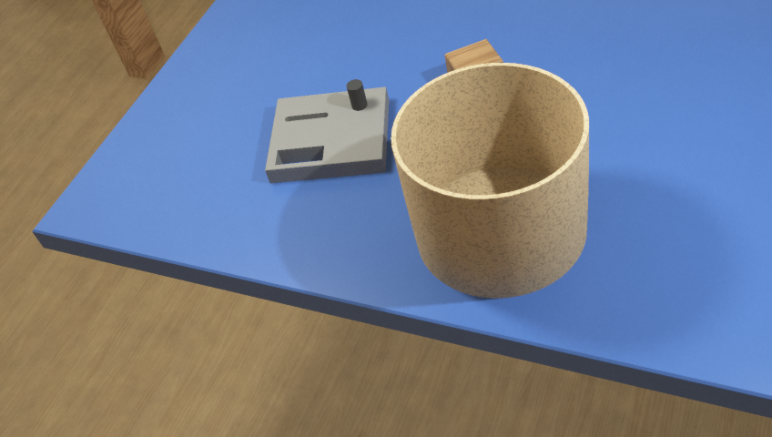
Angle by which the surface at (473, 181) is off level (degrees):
0
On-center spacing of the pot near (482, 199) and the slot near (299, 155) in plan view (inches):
8.5
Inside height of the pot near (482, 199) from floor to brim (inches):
4.8
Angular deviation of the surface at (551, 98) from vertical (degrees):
0
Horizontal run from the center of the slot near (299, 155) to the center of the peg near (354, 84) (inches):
3.4
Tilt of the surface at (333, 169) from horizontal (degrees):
90
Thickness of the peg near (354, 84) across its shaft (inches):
0.7
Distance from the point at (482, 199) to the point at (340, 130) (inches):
10.9
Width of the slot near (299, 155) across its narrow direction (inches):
0.8
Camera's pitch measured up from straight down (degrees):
43
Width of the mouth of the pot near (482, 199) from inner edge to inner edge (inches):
5.8
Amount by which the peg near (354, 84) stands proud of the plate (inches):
1.1
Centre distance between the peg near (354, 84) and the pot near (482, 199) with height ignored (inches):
8.4
